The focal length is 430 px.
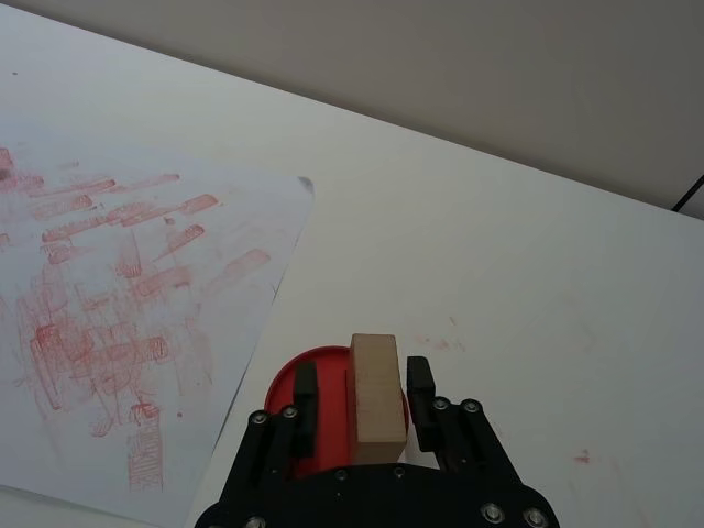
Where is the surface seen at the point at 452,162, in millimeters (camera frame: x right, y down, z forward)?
(70, -72, 306)

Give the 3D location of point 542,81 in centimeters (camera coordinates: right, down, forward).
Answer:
(12.9, -12.5, 29.4)

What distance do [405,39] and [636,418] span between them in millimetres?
273

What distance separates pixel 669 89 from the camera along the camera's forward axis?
0.274 meters

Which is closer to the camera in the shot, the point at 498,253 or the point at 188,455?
the point at 188,455

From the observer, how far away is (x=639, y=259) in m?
0.275

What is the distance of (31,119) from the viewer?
0.270 meters

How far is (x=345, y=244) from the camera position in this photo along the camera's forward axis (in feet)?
0.829

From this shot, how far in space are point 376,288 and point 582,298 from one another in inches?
4.83

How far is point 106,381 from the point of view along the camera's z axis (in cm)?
19.3

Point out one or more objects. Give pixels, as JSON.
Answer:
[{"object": "stamp", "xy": [377, 399]}]

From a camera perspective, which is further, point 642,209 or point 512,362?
point 642,209

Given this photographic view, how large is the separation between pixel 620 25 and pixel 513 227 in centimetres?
13.5

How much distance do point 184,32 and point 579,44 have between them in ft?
0.961

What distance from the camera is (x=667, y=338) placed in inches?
9.57

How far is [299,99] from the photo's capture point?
324 millimetres

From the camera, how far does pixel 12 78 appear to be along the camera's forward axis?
290 millimetres
